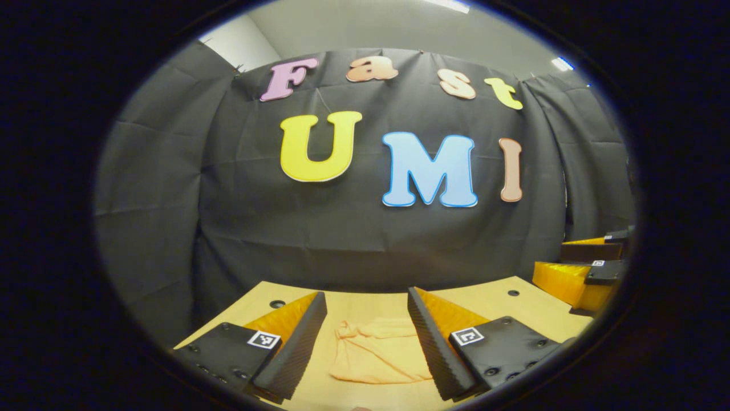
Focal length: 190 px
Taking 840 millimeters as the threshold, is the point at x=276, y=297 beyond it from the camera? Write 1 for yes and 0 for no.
0
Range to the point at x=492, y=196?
Around 624 millimeters.
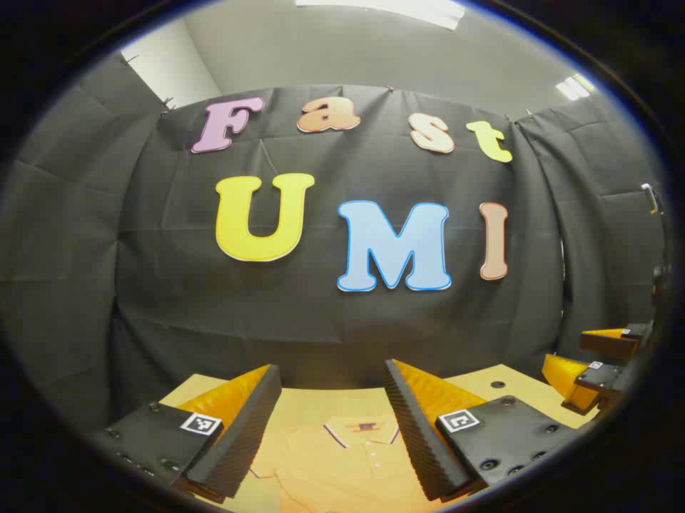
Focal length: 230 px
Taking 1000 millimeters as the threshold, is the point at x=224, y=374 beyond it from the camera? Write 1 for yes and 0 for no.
0
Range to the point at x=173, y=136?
Around 728 millimeters.
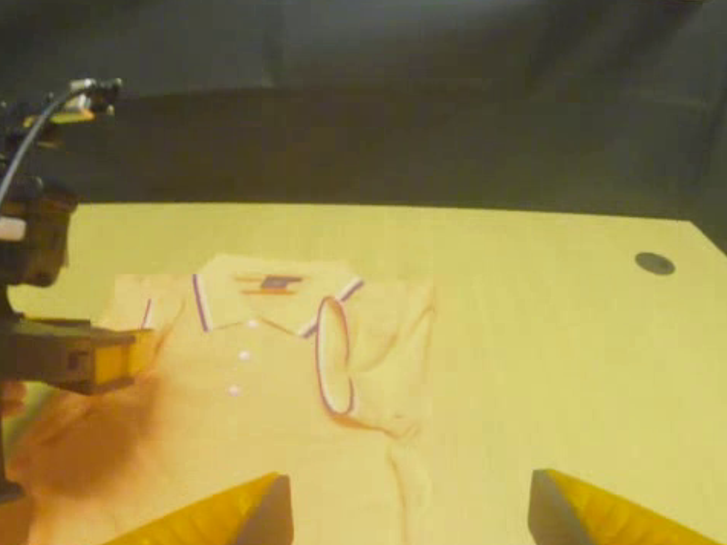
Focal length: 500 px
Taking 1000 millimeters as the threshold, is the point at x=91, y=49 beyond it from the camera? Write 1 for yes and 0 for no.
0
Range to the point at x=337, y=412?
Around 339 millimeters.
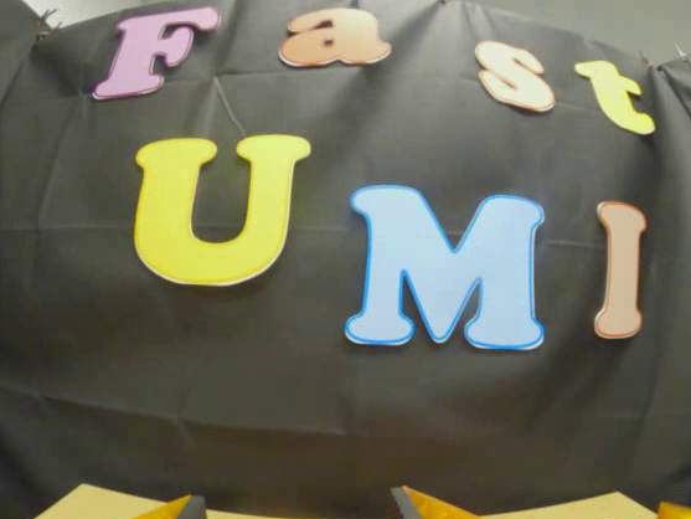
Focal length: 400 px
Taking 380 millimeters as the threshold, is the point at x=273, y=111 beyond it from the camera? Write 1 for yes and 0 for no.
1
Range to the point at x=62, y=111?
Around 793 millimeters.
